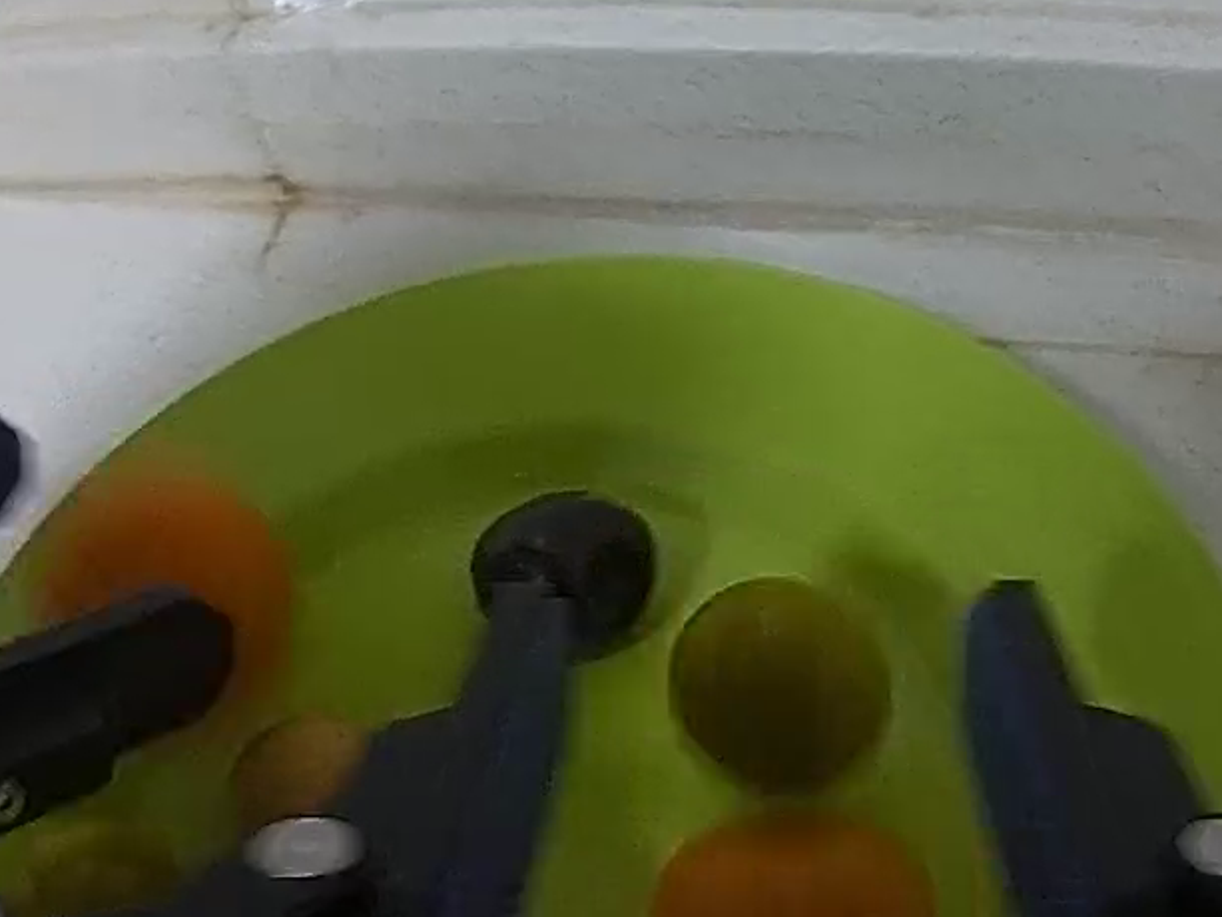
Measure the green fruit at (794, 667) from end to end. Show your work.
Physical size ≈ 2.6 cm
Edge pixels: (707, 755), (852, 610)
Size in pixels = √((852 - 707)² + (755 - 610)²) = 205 px
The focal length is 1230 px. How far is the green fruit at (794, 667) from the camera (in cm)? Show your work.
Depth = focal length · physical size / size in pixels = 1230 · 2.6 / 205 = 15.6 cm
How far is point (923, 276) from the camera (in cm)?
23.9
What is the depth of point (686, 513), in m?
0.198
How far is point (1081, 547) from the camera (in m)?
0.173
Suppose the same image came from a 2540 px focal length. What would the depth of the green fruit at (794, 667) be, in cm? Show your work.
Depth = focal length · physical size / size in pixels = 2540 · 2.6 / 205 = 32.2 cm
